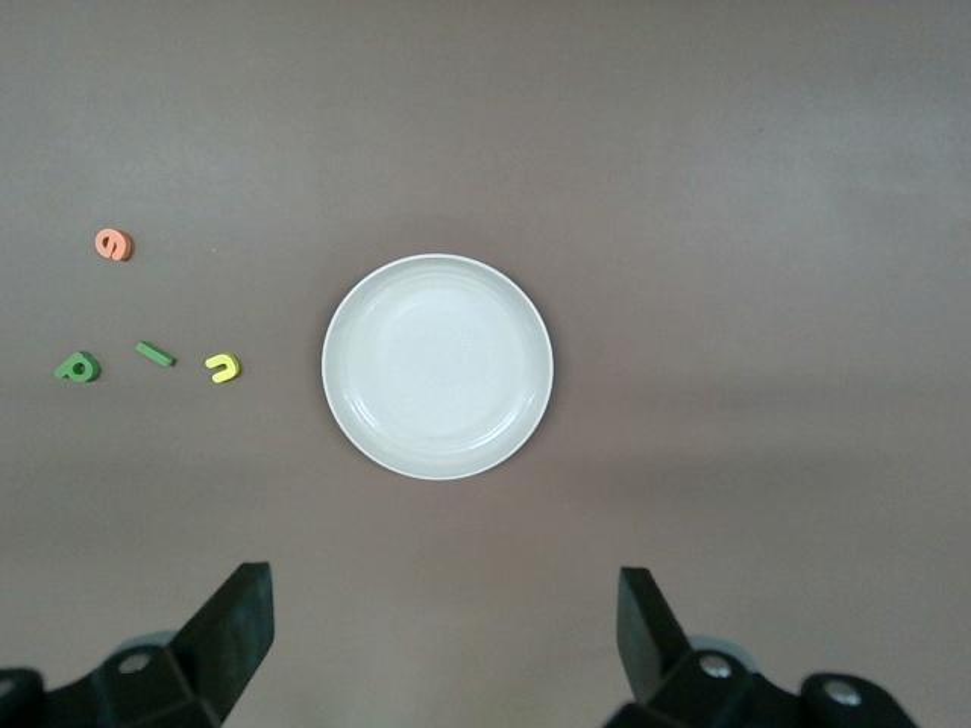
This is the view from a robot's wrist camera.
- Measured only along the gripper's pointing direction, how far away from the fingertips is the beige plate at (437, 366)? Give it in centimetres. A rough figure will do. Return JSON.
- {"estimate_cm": 36}
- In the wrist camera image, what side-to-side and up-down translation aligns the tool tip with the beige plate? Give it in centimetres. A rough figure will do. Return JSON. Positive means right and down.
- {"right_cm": -3, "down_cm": -2}
